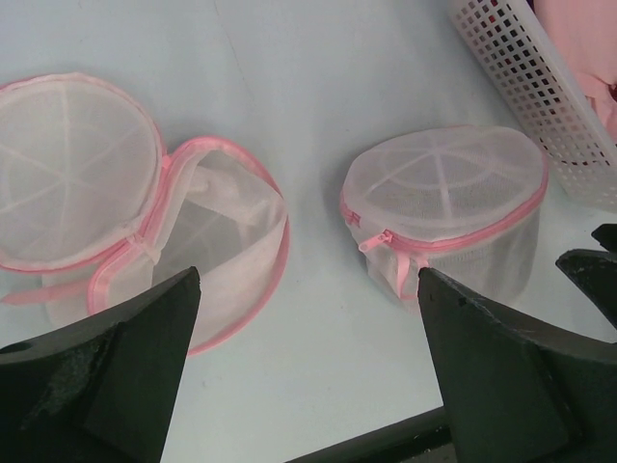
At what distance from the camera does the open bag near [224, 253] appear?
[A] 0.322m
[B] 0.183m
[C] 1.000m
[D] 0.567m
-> [A] 0.322m
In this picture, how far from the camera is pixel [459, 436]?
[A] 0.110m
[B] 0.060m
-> [A] 0.110m
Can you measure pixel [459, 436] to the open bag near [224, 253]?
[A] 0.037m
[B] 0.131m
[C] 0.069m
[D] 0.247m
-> [D] 0.247m
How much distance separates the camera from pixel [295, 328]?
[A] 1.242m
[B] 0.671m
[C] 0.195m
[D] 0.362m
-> [D] 0.362m
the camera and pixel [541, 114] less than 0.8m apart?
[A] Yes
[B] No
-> [A] Yes
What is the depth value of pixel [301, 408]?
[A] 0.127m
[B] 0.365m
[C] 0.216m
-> [B] 0.365m
